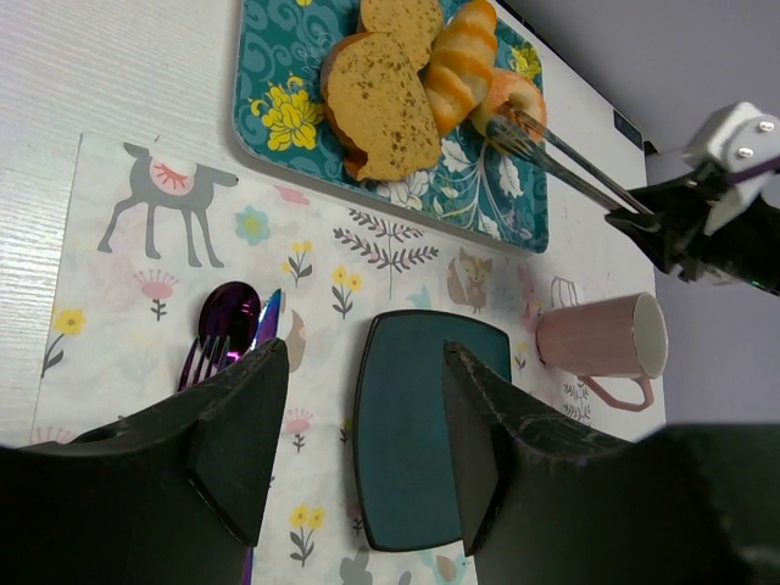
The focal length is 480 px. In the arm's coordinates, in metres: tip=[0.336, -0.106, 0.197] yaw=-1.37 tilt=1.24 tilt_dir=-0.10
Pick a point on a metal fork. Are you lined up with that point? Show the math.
Metal fork: at (212, 358)
Spot straight below the gripper: (170, 378)
Error right in the image ≈ 0.019 m
Error up in the image ≈ 0.012 m
Image right, in the arm's axes = (cos(yaw), sin(yaw)) = (cos(-1.37), sin(-1.37)) = (0.199, -0.980)
Image up, in the arm's axes = (-sin(yaw), cos(yaw)) = (0.980, 0.199)
Move = error right × image right + error up × image up = 0.019 × (0.199, -0.980) + 0.012 × (0.980, 0.199) = (0.016, -0.016) m
Goal = tip + move = (0.336, -0.106) + (0.016, -0.016) = (0.352, -0.122) m
Distance to move = √(0.016² + (-0.016)²) = 0.023 m
Lined up (within 0.02 m)? 0.023 ≥ 0.02, so no
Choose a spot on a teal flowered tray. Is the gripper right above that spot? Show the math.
Teal flowered tray: at (483, 191)
Spot straight below the gripper: (170, 378)
Error right in the image ≈ 0.286 m
Error up in the image ≈ 0.206 m
Image right, in the arm's axes = (cos(yaw), sin(yaw)) = (cos(-1.37), sin(-1.37)) = (0.199, -0.980)
Image up, in the arm's axes = (-sin(yaw), cos(yaw)) = (0.980, 0.199)
Move = error right × image right + error up × image up = 0.286 × (0.199, -0.980) + 0.206 × (0.980, 0.199) = (0.259, -0.239) m
Goal = tip + move = (0.336, -0.106) + (0.259, -0.239) = (0.595, -0.345) m
Distance to move = √(0.259² + (-0.239)²) = 0.352 m
Lined up (within 0.02 m)? 0.352 ≥ 0.02, so no
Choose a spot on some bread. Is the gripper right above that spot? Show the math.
Bread: at (378, 110)
Spot straight below the gripper: (170, 378)
Error right in the image ≈ 0.117 m
Error up in the image ≈ 0.209 m
Image right, in the arm's axes = (cos(yaw), sin(yaw)) = (cos(-1.37), sin(-1.37)) = (0.199, -0.980)
Image up, in the arm's axes = (-sin(yaw), cos(yaw)) = (0.980, 0.199)
Move = error right × image right + error up × image up = 0.117 × (0.199, -0.980) + 0.209 × (0.980, 0.199) = (0.228, -0.073) m
Goal = tip + move = (0.336, -0.106) + (0.228, -0.073) = (0.564, -0.179) m
Distance to move = √(0.228² + (-0.073)²) = 0.239 m
Lined up (within 0.02 m)? 0.239 ≥ 0.02, so no
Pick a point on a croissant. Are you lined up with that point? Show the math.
Croissant: at (458, 76)
Spot straight below the gripper: (170, 378)
Error right in the image ≈ 0.196 m
Error up in the image ≈ 0.272 m
Image right, in the arm's axes = (cos(yaw), sin(yaw)) = (cos(-1.37), sin(-1.37)) = (0.199, -0.980)
Image up, in the arm's axes = (-sin(yaw), cos(yaw)) = (0.980, 0.199)
Move = error right × image right + error up × image up = 0.196 × (0.199, -0.980) + 0.272 × (0.980, 0.199) = (0.306, -0.138) m
Goal = tip + move = (0.336, -0.106) + (0.306, -0.138) = (0.642, -0.244) m
Distance to move = √(0.306² + (-0.138)²) = 0.336 m
Lined up (within 0.02 m)? 0.336 ≥ 0.02, so no
